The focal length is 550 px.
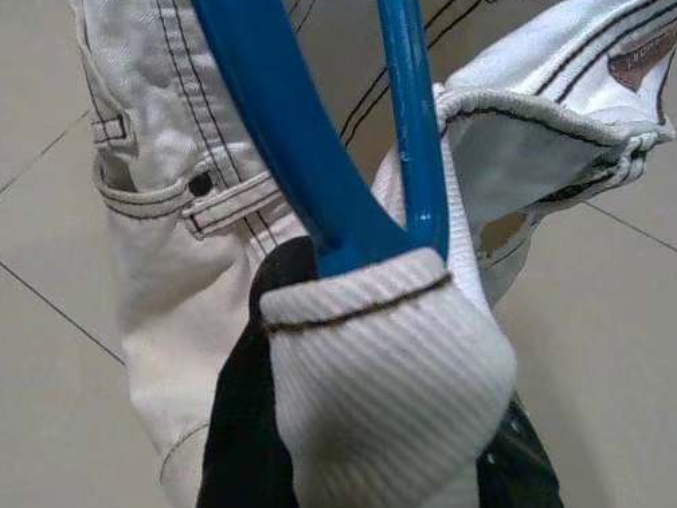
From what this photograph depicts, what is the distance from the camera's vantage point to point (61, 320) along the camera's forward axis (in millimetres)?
723

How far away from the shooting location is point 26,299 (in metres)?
0.729

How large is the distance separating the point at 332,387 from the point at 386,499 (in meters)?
0.016

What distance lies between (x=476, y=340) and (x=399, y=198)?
0.065 feet

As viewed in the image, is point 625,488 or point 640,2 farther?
point 625,488

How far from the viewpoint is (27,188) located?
2.584 feet

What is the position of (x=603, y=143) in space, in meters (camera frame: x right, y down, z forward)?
(0.054, -0.023, 0.112)

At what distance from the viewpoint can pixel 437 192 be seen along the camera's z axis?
0.222 feet

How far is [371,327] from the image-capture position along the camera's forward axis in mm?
64

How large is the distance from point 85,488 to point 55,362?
16.4 centimetres

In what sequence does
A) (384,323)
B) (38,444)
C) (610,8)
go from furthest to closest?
1. (38,444)
2. (610,8)
3. (384,323)

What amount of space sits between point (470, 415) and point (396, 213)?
2.6 centimetres

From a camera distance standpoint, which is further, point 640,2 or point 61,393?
point 61,393

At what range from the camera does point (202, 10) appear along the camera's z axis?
6.0cm

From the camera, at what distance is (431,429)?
0.066 metres

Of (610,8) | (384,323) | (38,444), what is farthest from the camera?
(38,444)

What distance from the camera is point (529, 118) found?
0.097 meters

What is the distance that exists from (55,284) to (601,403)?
73.6 centimetres

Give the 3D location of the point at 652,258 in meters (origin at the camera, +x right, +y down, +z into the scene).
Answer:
(0.446, 0.006, 0.802)

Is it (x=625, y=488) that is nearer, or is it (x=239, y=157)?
(x=239, y=157)

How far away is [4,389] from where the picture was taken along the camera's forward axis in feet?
2.262

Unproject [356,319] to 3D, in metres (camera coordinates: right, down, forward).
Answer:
(0.002, 0.008, 0.064)

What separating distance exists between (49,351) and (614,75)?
0.756 metres
